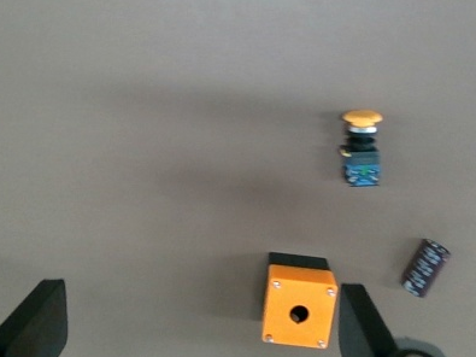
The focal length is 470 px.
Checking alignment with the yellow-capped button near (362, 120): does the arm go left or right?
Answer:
right
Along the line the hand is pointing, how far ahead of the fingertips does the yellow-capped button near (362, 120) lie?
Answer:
approx. 337 millimeters
